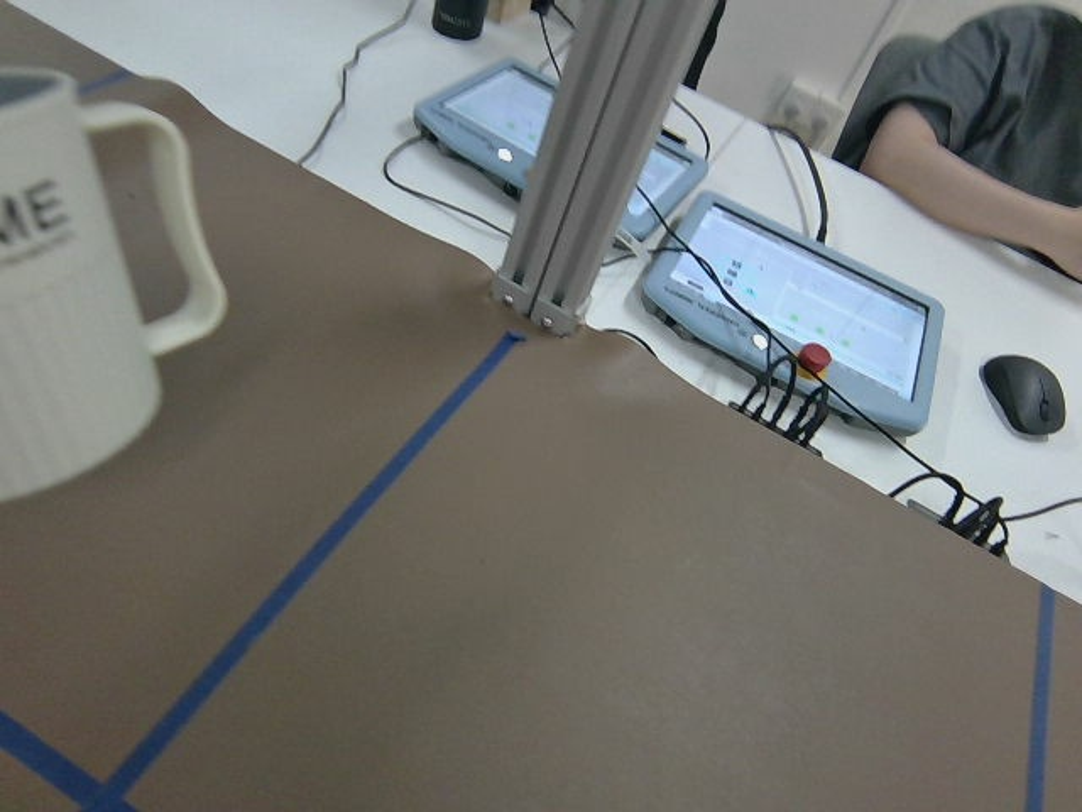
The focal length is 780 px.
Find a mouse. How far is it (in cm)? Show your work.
Location: (1021, 393)
Edges: (1004, 356), (1049, 435)
Apparent size = √((1049 − 1004)² + (435 − 356)²) = 91 px
Real size ≈ 9.6 cm
Distance from the camera = focal length × real size ÷ apparent size = 780 × 9.6 ÷ 91 = 82.3 cm
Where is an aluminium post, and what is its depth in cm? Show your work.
Location: (584, 170)
Edges: (543, 130), (641, 171)
Apparent size = √((641 − 543)² + (171 − 130)²) = 106 px
Real size ≈ 6.4 cm
Distance from the camera = focal length × real size ÷ apparent size = 780 × 6.4 ÷ 106 = 47.1 cm
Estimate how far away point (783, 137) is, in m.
1.119
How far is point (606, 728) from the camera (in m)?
0.388
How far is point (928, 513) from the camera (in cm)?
66.7
